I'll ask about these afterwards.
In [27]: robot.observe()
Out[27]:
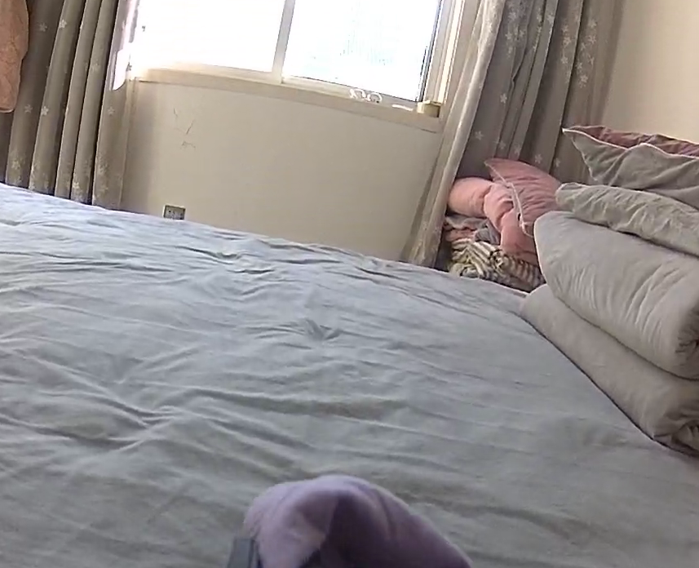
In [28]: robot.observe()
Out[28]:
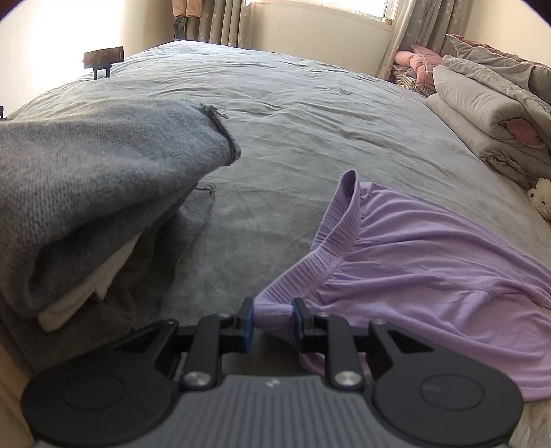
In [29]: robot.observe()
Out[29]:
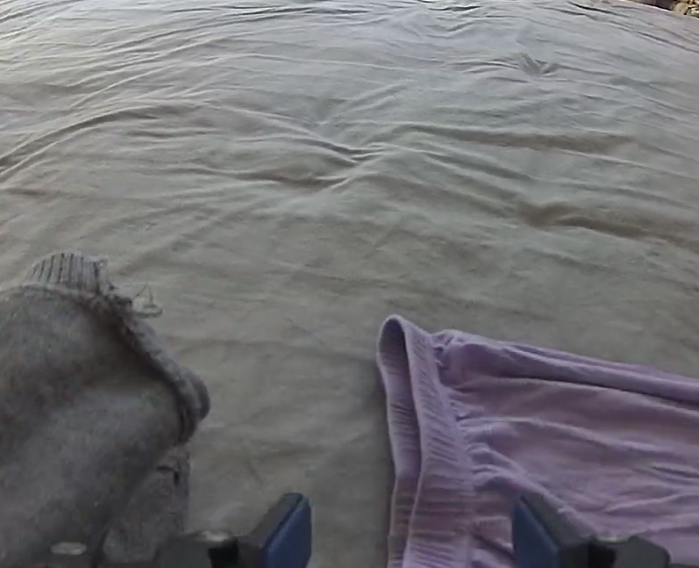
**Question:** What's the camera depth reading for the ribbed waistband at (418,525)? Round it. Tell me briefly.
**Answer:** Estimated at 0.2 meters.

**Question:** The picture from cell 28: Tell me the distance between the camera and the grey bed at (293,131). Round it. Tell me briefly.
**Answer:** 0.4 meters or so.

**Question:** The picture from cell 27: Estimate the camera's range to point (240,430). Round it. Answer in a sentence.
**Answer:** The depth is 0.5 meters.

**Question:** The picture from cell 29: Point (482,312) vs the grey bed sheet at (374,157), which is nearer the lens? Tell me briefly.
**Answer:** Looks like point (482,312).

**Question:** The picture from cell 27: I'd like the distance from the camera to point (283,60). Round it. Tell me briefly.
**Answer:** Maybe 2.5 meters.

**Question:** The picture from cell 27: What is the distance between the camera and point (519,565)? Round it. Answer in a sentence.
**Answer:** The camera is 0.4 meters from point (519,565).

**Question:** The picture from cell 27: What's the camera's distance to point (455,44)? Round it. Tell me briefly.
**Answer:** Somewhere near 2.4 meters.

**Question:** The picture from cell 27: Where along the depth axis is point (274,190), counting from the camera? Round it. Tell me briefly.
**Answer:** About 2.5 meters.

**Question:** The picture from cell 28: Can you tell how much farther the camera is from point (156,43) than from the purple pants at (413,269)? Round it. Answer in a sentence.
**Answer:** Point (156,43) is 1.4 meters farther back.

